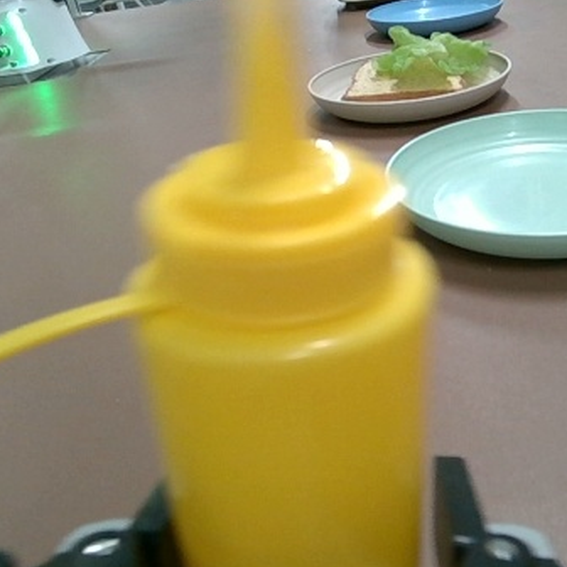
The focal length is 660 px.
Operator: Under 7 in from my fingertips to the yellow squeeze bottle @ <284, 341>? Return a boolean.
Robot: True
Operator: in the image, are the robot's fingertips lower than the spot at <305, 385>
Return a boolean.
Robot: True
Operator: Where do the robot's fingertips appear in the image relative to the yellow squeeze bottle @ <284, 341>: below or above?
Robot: Below
